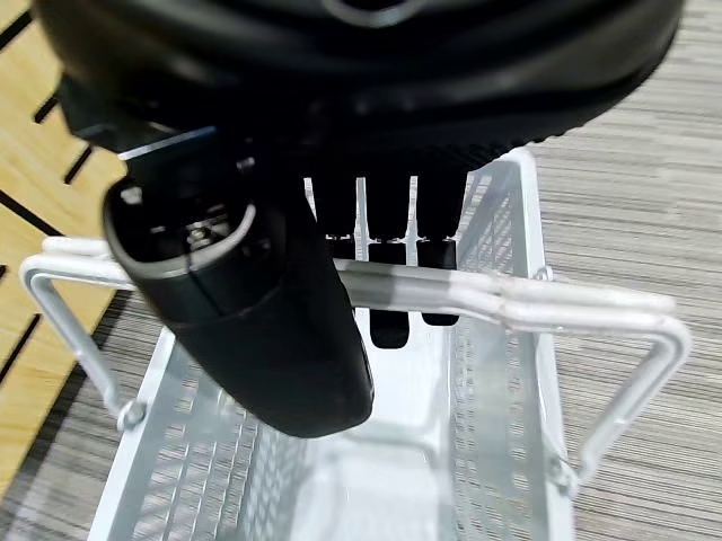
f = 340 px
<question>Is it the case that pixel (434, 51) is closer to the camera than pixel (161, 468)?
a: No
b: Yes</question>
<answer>b</answer>
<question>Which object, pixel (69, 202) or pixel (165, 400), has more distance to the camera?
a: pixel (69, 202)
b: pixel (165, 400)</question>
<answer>a</answer>
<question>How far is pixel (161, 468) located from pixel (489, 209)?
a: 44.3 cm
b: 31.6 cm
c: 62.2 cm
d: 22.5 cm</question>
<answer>b</answer>
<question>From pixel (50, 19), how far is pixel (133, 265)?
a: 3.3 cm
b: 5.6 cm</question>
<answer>a</answer>
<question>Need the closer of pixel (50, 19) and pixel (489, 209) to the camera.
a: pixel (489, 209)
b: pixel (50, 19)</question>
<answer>b</answer>
